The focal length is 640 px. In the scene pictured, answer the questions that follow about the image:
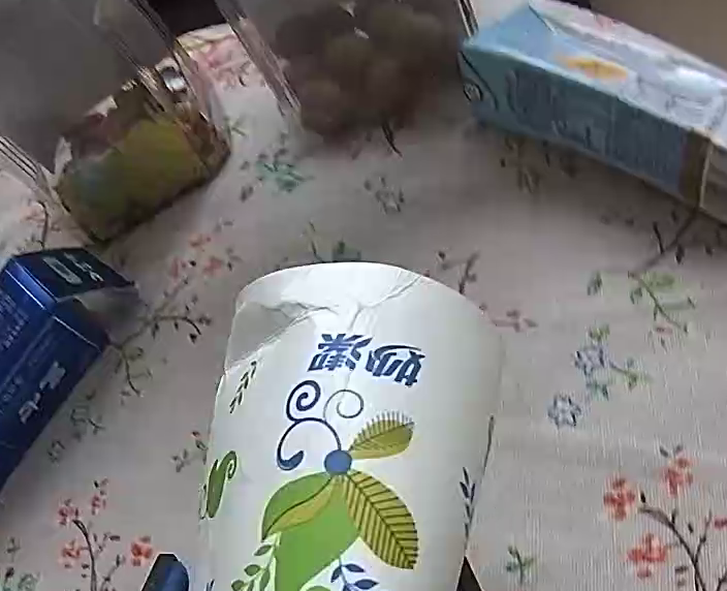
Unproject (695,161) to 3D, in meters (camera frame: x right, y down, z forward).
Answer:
(0.103, -0.046, 0.178)

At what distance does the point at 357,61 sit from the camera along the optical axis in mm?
256

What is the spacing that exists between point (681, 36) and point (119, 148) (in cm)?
63.6

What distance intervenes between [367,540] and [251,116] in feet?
0.896

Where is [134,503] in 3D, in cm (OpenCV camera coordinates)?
(-8.3, 7.4, 21.3)

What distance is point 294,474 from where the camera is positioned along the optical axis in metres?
0.082

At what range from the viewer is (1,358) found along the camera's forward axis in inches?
8.77

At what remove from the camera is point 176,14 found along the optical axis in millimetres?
542

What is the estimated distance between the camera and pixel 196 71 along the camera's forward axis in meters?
0.304

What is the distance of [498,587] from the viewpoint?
0.157 m

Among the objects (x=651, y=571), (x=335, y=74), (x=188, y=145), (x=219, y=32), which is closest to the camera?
(x=651, y=571)

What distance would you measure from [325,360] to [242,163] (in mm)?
219

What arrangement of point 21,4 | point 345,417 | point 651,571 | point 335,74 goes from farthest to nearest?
point 335,74 → point 21,4 → point 651,571 → point 345,417

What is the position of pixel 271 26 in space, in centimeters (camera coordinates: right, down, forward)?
(-3.4, -10.9, 23.7)

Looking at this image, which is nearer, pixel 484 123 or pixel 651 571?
pixel 651 571

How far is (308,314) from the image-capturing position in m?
0.097

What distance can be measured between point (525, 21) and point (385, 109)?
7.2cm

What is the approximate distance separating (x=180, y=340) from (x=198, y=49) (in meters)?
0.209

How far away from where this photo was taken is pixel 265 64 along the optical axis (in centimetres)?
26.0

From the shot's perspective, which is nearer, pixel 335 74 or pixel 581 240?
pixel 581 240

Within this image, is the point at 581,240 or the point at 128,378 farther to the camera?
the point at 128,378

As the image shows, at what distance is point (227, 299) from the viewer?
247 mm

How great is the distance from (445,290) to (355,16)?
17.5 centimetres
